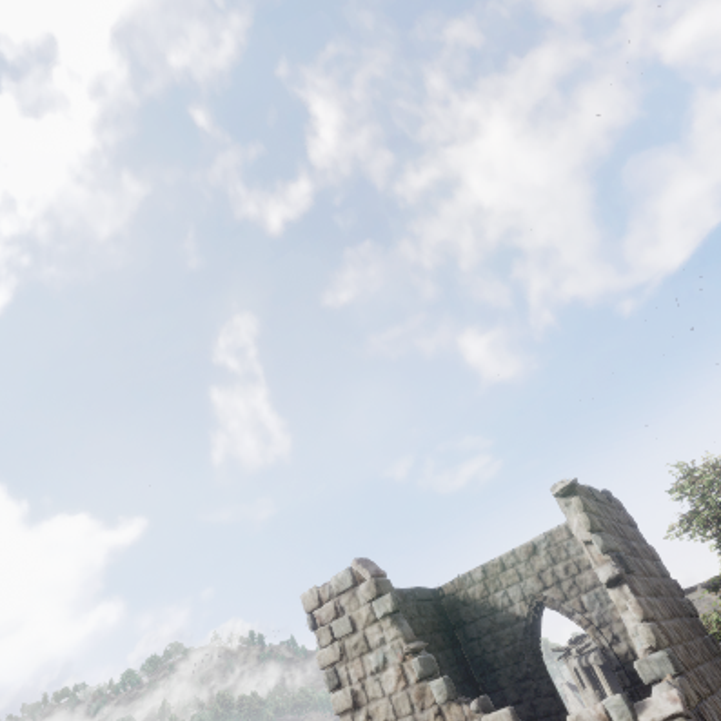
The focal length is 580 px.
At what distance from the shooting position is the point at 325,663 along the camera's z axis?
12.2 m

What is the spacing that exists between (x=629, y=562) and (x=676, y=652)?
1.62 meters

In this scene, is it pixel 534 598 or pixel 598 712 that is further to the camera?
pixel 534 598

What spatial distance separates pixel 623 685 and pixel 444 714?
229 inches

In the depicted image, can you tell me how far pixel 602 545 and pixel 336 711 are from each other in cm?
617

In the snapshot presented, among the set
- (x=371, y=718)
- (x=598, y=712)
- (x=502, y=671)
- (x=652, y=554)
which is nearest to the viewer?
(x=598, y=712)

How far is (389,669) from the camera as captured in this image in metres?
11.5

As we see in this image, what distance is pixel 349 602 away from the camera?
1240 centimetres

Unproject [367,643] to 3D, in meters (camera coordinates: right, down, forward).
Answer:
(0.05, 5.80, 11.90)

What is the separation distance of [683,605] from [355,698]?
24.6ft

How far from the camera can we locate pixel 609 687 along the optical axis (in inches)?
1045

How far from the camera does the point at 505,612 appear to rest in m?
16.1

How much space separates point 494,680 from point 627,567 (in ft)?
20.8

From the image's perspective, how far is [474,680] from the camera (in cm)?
1596

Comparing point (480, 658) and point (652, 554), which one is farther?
point (480, 658)

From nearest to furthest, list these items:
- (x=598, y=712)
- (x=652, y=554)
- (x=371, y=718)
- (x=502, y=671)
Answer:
(x=598, y=712)
(x=371, y=718)
(x=652, y=554)
(x=502, y=671)

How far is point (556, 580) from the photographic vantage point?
51.3ft

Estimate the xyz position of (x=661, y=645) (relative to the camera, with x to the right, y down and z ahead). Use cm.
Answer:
(475, 464, 1003)

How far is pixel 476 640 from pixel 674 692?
7.74 meters

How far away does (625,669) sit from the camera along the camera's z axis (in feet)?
46.9

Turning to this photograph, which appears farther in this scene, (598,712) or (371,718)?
(371,718)

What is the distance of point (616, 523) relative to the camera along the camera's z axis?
13.6 meters

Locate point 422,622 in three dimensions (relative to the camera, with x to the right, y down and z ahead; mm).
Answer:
(1494, 6961, 15630)
